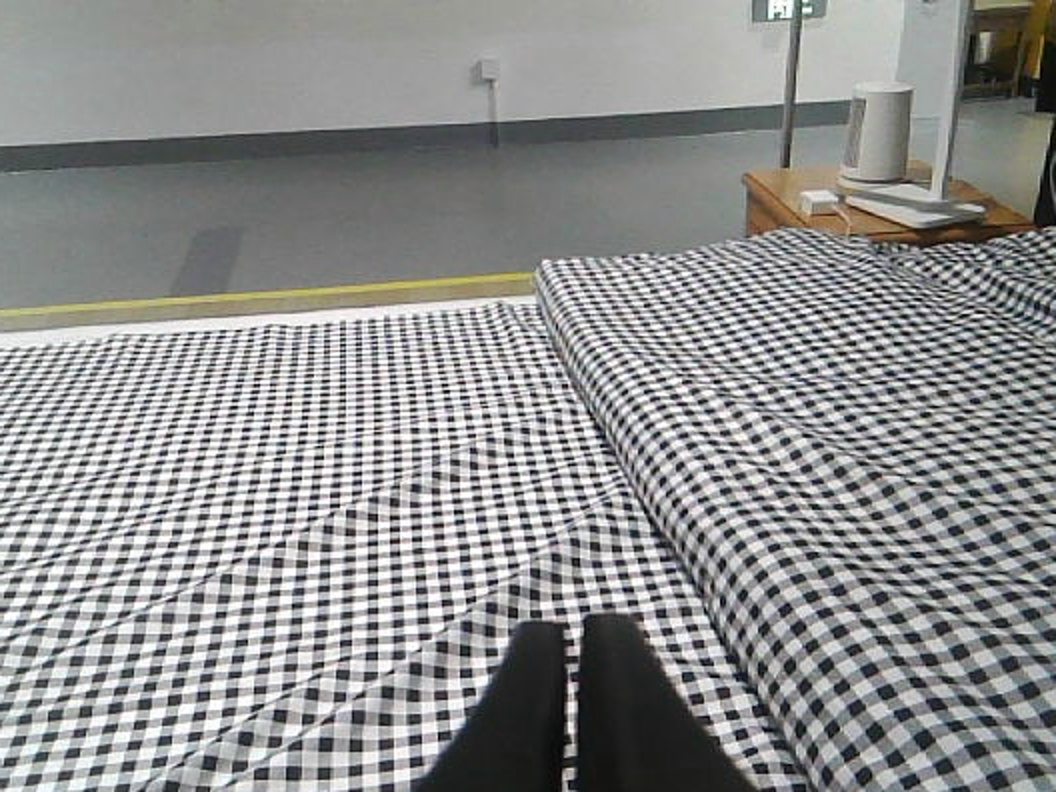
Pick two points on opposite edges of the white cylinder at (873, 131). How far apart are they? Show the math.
Real size ≈ 11.3 cm
Endpoints: (849, 129), (909, 134)
Size in pixels = √((909 − 849)² + (134 − 129)²) = 60 px
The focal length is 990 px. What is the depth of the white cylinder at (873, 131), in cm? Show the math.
Depth = focal length × real size / size in pixels = 990 × 11.3 / 60 = 186.4 cm
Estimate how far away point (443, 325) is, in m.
1.41
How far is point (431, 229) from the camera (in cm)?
364.2
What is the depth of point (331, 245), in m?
3.49
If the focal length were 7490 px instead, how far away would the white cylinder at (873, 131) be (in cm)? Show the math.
Depth = focal length × real size / size in pixels = 7490 × 11.3 / 60 = 1410.6 cm
